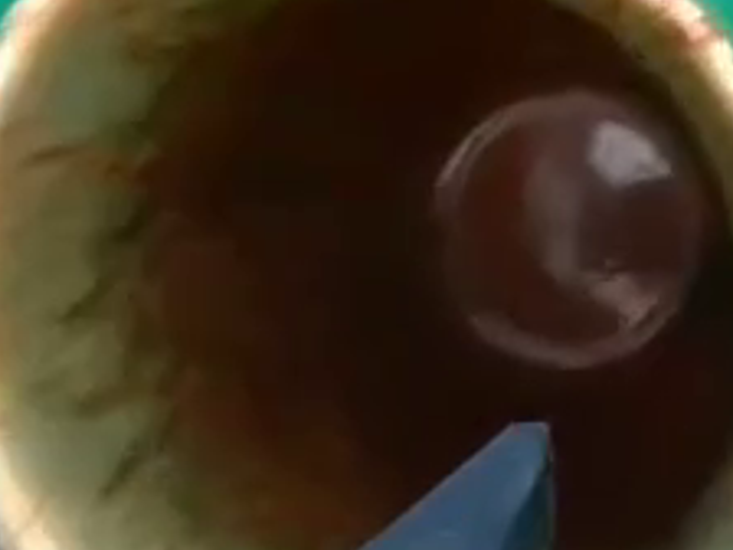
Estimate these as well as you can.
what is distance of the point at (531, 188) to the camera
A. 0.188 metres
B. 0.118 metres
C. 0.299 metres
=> A
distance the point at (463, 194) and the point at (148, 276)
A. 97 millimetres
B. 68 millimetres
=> B
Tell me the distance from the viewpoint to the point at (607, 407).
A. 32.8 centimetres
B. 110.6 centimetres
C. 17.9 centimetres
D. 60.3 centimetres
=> C
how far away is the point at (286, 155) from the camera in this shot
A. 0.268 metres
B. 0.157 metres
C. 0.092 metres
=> B
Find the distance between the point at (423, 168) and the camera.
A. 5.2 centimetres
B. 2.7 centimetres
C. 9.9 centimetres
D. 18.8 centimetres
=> D
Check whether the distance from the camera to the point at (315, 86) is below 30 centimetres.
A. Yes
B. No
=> A
